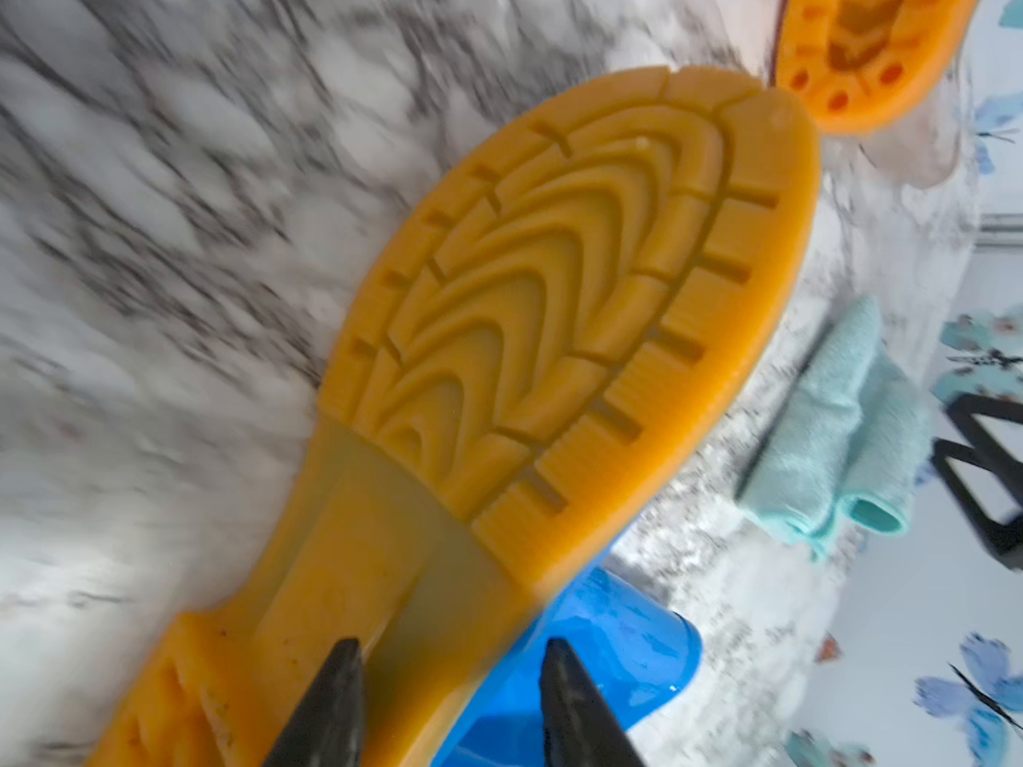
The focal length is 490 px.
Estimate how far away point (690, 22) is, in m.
0.202
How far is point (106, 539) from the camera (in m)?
0.115
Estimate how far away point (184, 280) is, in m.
0.114
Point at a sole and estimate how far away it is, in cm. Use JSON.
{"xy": [566, 312], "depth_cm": 9.6}
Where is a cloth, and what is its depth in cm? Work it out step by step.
Pixel: (843, 455)
Opposite edges: (788, 399), (917, 466)
Span in pixels = √((917 - 788)² + (466 - 399)²) = 145 px
Physical span ≈ 10.3 cm
Depth = focal length × physical span / span in pixels = 490 × 10.3 / 145 = 34.8 cm
